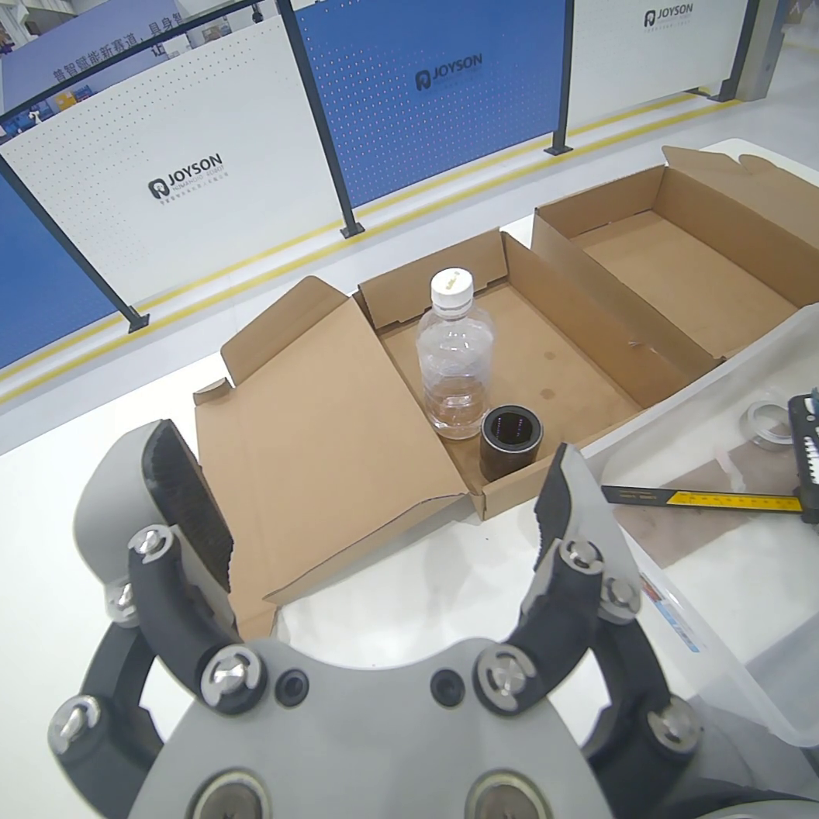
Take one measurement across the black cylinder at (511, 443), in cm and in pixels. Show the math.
Actual span ~ 4.8 cm
Opposite edges: (480, 443), (540, 443)
Span in pixels = 540 - 480 = 60 px
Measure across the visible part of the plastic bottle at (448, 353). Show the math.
Actual span ~ 6.1 cm
Opposite edges: (418, 351), (491, 356)
Span in pixels = sqrt((491 - 418)**2 + (356 - 351)**2) = 73 px
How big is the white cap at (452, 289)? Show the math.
Actual span ~ 3.4 cm
Opposite edges: (452, 268), (452, 316)
Span in pixels = 316 - 268 = 48 px
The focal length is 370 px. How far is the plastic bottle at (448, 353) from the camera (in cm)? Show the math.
Distance from the camera = focal length * actual span / span in pixels = 370 * 6.1 / 73 = 30.9 cm
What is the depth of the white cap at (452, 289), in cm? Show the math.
Distance from the camera = focal length * actual span / span in pixels = 370 * 3.4 / 48 = 26.2 cm
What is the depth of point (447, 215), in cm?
212.1
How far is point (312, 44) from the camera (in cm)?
162.6
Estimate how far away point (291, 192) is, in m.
2.076
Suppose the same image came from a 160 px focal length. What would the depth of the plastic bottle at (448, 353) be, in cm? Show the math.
Distance from the camera = focal length * actual span / span in pixels = 160 * 6.1 / 73 = 13.4 cm
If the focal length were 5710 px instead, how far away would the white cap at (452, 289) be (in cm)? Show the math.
Distance from the camera = focal length * actual span / span in pixels = 5710 * 3.4 / 48 = 404.5 cm
